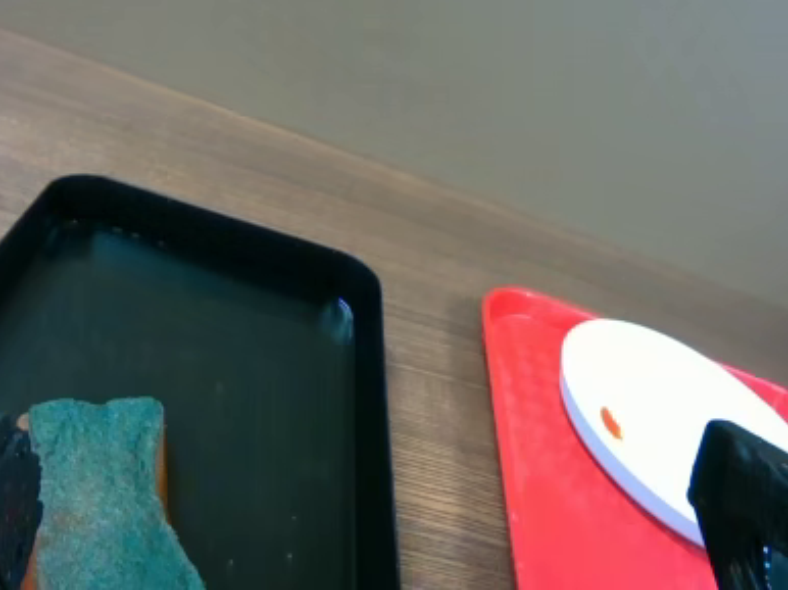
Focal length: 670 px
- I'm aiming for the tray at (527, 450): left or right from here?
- Right.
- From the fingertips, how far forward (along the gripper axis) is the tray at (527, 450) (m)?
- 0.201 metres.
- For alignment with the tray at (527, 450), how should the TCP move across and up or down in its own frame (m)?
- 0.083 metres to the right; 0.198 metres down.
